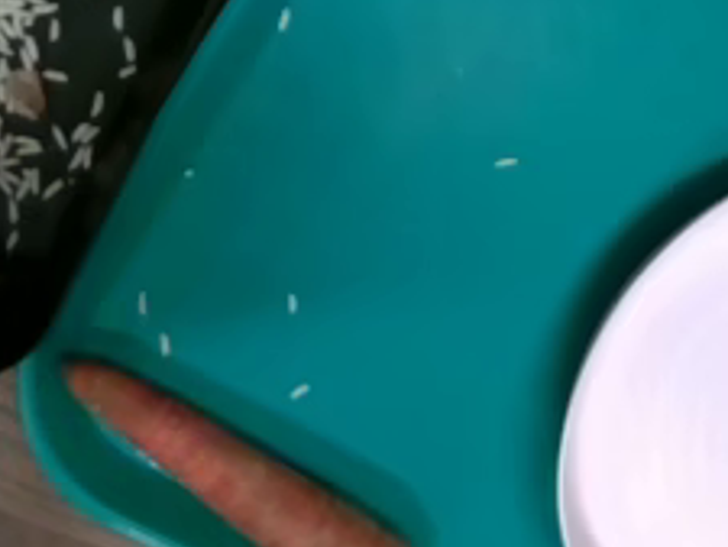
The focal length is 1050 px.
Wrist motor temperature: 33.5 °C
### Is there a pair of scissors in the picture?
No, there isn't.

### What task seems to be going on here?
It looks like food is being handled or served, though the exact step isn't clear.

### is the spot at (27, 250) further away than 21 inches from cam
(Y/N)
N

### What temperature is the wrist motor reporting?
The wrist motor is reporting 33.5 °C.

### Report the depth value at the black tray at pixel (24, 315). (in inches) Digits only.
11.2

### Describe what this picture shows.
A teal tray holds a long orange-brown object like a carrot or sausage, a few scattered white grains and part of a round white dish, with a dark container of more grains at the upper left.

